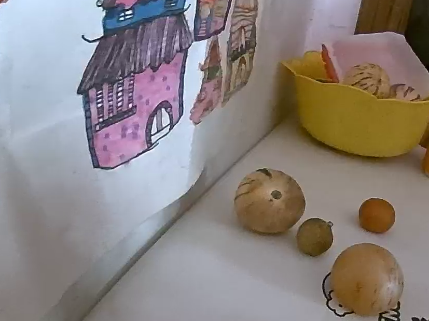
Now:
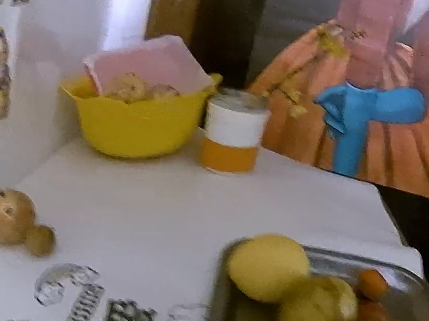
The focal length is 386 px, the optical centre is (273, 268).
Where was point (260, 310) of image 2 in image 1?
out of view
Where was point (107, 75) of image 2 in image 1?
[346, 62]
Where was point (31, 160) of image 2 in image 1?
[251, 140]
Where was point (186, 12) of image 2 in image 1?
[398, 12]
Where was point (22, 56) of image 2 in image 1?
[263, 20]
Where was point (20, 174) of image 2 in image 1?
[241, 154]
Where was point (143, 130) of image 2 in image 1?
[383, 128]
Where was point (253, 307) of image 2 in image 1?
out of view
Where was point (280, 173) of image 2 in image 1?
out of view
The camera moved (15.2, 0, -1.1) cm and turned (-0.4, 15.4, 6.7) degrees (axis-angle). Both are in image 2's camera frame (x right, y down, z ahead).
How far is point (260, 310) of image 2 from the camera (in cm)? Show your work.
Match in image 1: out of view, so can't triangulate
Depth by eye ≈ 30.8 cm
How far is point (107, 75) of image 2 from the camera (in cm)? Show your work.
Match in image 1: (346, 62)
Lens distortion: too large to triangulate
Depth by eye ≈ 39.8 cm
